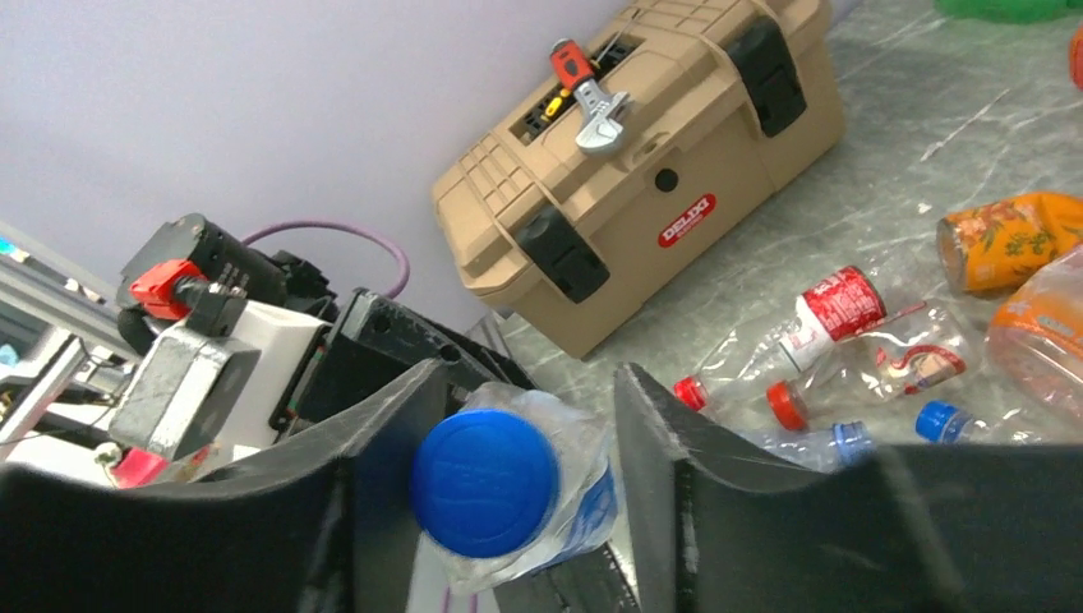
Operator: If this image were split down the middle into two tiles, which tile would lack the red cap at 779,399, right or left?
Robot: left
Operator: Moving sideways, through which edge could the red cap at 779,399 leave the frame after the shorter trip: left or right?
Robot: right
